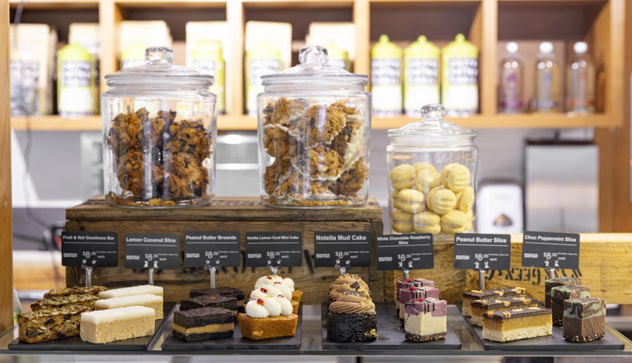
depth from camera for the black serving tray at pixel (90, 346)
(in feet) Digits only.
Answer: 4.6
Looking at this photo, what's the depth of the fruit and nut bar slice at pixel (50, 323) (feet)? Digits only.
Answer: 4.7
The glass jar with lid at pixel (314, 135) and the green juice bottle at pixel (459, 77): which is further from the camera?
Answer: green juice bottle
